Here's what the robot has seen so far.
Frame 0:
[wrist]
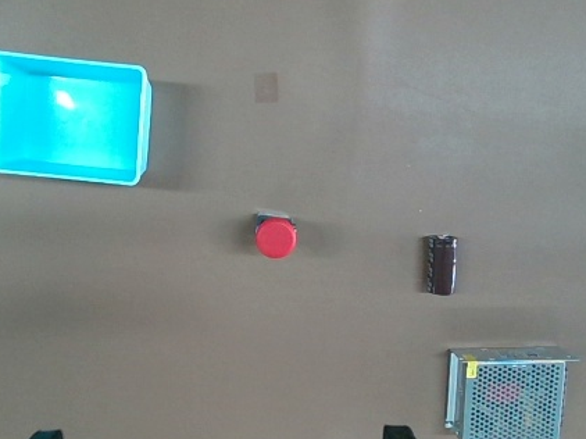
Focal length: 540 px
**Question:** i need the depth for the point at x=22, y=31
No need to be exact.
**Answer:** Around 536 mm

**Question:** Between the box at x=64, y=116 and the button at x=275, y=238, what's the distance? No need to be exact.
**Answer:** Around 259 mm

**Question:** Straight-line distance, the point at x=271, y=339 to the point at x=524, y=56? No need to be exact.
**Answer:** Around 405 mm

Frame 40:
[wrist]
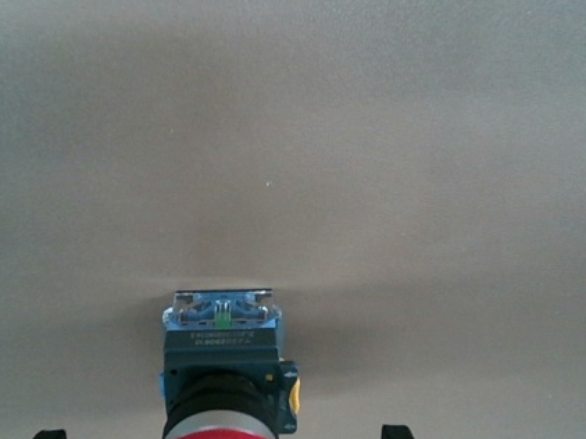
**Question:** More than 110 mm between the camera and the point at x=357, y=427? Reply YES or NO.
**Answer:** YES

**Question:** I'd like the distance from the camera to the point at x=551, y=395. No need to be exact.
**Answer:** Around 210 mm

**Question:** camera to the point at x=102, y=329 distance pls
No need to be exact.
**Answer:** Around 179 mm

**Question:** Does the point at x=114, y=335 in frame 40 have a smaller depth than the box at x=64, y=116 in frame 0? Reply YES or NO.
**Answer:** YES

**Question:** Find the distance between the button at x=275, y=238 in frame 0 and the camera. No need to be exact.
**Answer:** Around 514 mm

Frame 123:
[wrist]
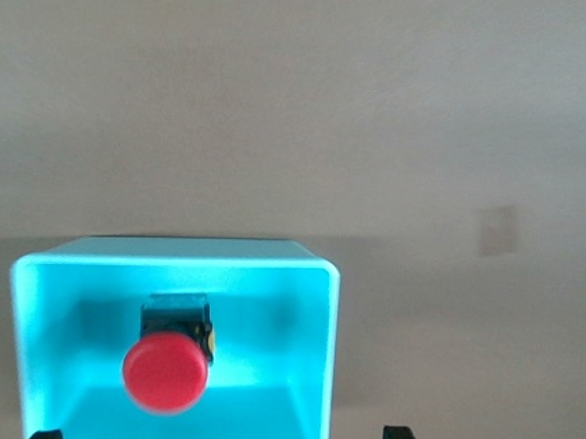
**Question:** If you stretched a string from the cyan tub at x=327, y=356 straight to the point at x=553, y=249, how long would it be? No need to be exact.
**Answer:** Around 170 mm

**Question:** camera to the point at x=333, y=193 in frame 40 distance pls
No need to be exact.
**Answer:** Around 170 mm

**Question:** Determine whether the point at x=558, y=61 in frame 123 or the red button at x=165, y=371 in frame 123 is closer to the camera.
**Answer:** The red button at x=165, y=371 in frame 123

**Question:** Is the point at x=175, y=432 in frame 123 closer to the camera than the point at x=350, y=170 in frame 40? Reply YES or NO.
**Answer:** NO

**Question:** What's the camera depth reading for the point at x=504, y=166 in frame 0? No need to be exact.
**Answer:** Around 595 mm

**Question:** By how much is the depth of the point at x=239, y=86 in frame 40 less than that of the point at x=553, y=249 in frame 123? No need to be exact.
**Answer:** 183 mm

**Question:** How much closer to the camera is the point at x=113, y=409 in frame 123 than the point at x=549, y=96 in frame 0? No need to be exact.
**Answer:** 280 mm

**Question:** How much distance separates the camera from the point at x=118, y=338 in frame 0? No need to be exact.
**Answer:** Around 588 mm

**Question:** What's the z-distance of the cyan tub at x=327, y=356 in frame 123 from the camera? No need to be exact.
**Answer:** Around 260 mm

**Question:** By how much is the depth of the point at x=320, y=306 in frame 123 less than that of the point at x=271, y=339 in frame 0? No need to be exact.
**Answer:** 331 mm

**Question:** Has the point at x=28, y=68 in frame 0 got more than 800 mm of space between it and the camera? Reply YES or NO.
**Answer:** NO

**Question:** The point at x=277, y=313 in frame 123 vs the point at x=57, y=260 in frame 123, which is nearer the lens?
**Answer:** The point at x=57, y=260 in frame 123

